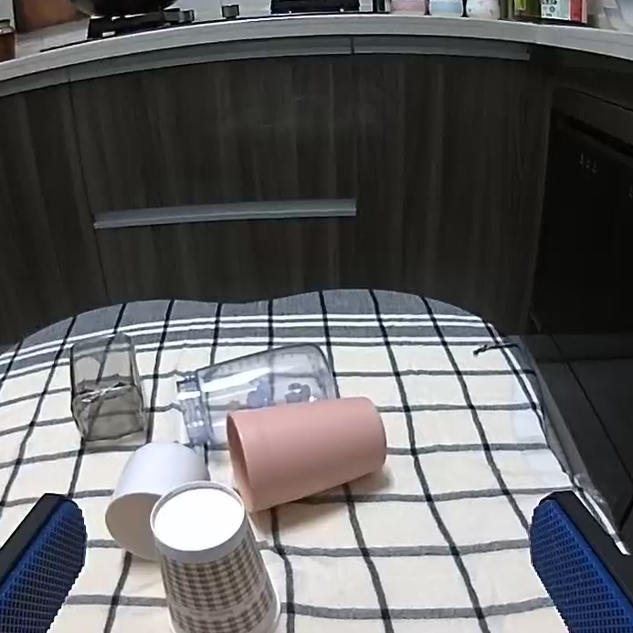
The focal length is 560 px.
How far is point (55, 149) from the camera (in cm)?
109.5
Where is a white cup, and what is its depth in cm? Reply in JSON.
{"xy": [159, 469], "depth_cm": 35.2}
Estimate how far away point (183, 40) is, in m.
0.954
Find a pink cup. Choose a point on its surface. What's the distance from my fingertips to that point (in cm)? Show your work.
Where the fingertips would meet: pixel (312, 496), depth: about 12.9 cm
Pink cup: pixel (290, 452), depth: about 37.2 cm
Ahead = object depth - fingertip depth = 37.2 - 12.9 = 24.3 cm
Right of the fingertips: about -1.2 cm
Down from the fingertips: about 3.8 cm
Distance = sqrt(ahead^2 + right^2 + down^2) = sqrt(24.3^2 + (-1.2)^2 + 3.8^2) = 24.6 cm
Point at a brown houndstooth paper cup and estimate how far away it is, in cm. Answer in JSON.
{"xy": [219, 592], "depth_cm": 27.4}
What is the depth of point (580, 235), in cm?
91.3
